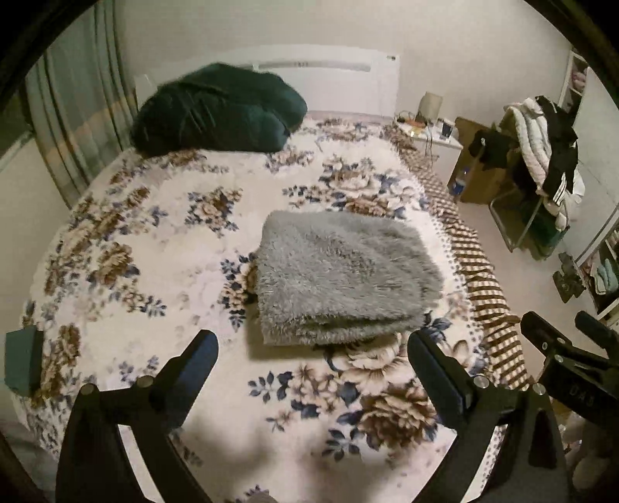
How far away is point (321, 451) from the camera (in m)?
0.32

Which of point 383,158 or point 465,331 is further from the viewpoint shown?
point 383,158

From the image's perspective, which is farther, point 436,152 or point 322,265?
point 436,152

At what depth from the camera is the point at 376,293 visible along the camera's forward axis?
1.186ft

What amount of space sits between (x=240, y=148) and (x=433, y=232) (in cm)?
80.7

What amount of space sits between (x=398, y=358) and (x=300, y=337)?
0.646 ft

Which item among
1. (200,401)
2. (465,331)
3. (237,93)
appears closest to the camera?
(200,401)

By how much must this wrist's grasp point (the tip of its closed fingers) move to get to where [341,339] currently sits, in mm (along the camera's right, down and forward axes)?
(44, 90, 251)

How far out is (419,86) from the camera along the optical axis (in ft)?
4.20

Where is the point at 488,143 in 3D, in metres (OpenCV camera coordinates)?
(1.219, -0.844, 1.198)

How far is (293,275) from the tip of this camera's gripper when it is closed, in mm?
258

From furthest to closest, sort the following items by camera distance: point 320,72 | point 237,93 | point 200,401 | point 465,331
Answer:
point 320,72 > point 237,93 > point 465,331 > point 200,401

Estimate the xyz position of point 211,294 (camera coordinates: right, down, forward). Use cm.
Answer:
(-23.0, 6.8, 49.3)

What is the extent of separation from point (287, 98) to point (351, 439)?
1326mm

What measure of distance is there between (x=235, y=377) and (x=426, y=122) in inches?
75.52

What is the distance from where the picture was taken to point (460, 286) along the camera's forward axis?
0.52 metres

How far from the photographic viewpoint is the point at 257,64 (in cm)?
108.2

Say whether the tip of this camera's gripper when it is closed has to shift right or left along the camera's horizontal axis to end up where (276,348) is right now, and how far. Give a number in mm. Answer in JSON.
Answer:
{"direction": "left", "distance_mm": 73}

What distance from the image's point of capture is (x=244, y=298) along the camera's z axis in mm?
493

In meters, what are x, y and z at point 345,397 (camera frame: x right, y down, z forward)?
(0.054, 0.240, 0.384)

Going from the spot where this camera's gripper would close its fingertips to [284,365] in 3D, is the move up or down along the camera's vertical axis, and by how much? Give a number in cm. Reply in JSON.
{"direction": "down", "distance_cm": 15.2}

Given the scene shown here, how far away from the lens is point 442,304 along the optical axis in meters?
0.49

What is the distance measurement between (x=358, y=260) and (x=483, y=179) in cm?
176.7

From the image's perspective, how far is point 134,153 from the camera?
36.63 inches

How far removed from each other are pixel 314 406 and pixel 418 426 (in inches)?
7.83

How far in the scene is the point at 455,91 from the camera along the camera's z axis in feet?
4.16

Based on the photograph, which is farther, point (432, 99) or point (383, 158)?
point (432, 99)
